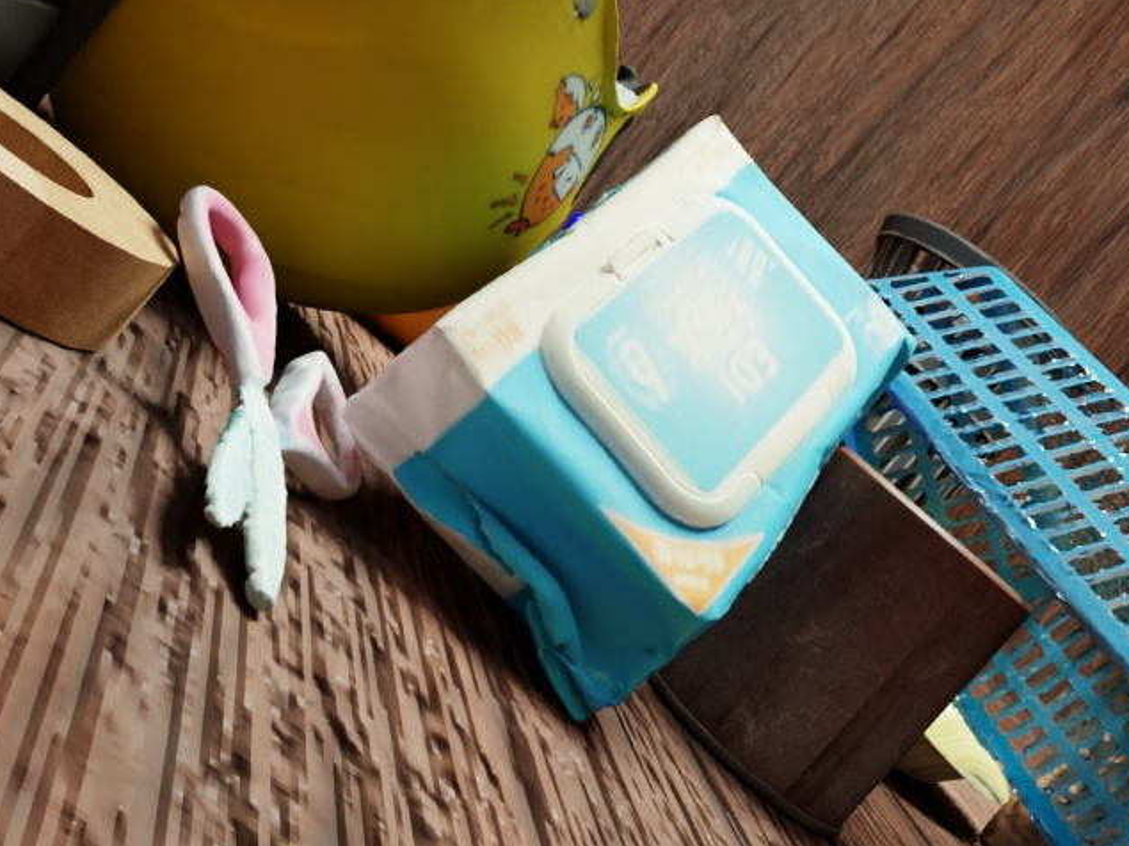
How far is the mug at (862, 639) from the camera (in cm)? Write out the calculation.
Edge pixels: (943, 531), (734, 775)
Physical size ≈ 11.5 cm
Apparent size = √((943 - 734)² + (775 - 531)²) = 321 px
Focal length ≈ 1630 px
Distance from the camera = focal length × physical size / apparent size = 1630 × 11.5 / 321 = 58.4 cm
